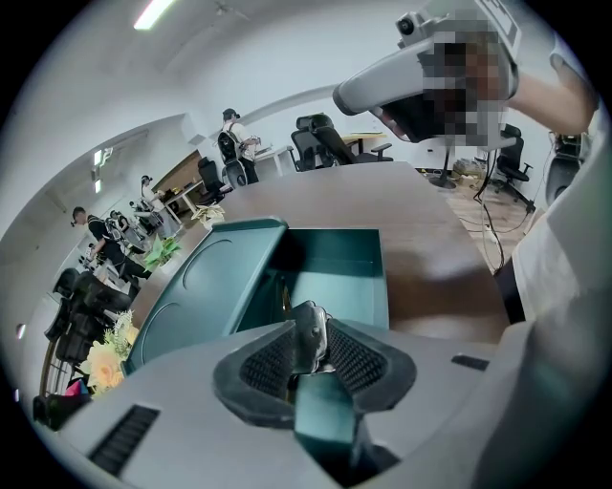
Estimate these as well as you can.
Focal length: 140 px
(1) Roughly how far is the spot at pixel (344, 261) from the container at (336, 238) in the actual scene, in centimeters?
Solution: about 4.1 centimeters
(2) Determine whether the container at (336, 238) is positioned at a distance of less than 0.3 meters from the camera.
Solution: yep
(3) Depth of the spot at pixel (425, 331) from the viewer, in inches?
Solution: about 4.3 inches
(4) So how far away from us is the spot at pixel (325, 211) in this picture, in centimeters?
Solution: about 30.7 centimeters
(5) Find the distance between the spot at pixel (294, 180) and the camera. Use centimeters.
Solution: about 51.9 centimeters
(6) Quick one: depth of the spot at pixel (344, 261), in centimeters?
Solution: about 19.1 centimeters
